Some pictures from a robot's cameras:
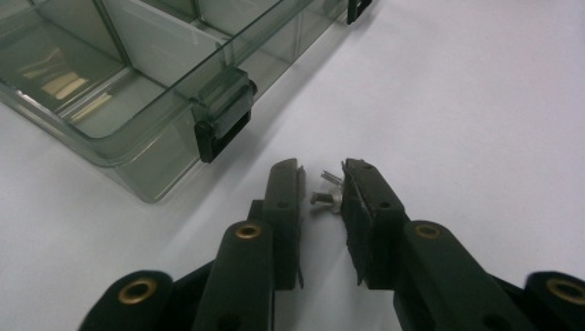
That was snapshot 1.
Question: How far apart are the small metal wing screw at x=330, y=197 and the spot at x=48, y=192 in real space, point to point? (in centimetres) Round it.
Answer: 10cm

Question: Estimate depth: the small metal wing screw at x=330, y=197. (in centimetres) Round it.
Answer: 10cm

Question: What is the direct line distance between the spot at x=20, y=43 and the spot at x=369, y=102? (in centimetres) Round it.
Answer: 17cm

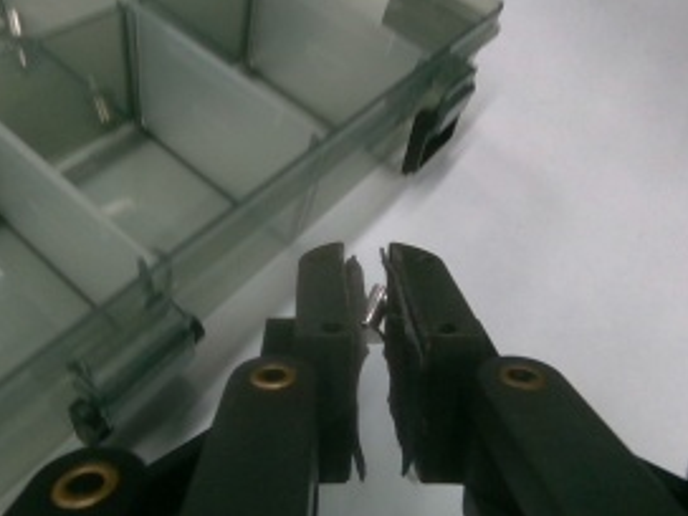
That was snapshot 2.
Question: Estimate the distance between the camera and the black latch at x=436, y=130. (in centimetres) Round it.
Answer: 16cm

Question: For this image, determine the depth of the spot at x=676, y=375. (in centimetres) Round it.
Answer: 16cm

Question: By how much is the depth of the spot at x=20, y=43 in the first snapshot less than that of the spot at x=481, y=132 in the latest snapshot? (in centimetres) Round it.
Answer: 6cm

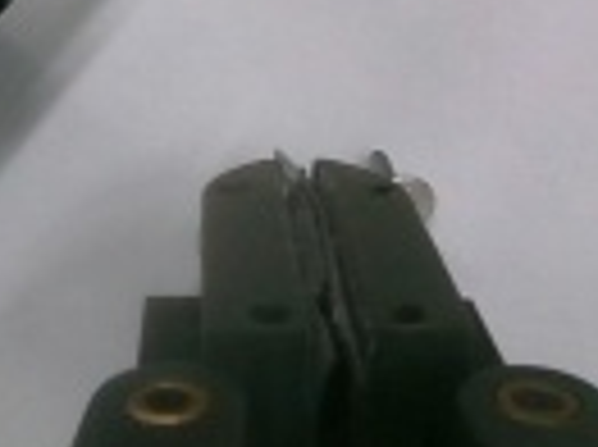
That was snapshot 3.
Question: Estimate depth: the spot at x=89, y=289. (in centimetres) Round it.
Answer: 11cm

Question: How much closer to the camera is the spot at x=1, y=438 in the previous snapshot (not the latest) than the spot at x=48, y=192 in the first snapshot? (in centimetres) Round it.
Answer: 3cm

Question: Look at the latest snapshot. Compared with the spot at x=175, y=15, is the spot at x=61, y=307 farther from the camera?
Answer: no

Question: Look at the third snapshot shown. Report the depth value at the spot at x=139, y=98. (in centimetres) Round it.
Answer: 12cm

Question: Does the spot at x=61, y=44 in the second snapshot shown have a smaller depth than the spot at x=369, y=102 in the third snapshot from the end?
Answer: yes

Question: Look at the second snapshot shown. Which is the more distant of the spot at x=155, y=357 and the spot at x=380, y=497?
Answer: the spot at x=380, y=497

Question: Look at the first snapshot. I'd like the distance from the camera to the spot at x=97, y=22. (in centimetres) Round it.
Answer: 12cm

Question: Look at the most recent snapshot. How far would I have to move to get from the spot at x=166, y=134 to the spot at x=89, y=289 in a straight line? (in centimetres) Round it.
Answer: 2cm

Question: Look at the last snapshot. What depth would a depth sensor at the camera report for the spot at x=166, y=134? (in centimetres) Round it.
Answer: 12cm

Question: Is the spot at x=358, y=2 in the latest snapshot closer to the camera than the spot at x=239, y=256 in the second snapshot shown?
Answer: no

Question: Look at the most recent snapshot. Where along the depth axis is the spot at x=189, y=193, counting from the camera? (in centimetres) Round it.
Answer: 12cm

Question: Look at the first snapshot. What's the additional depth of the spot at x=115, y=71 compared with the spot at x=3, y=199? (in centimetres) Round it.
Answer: 3cm

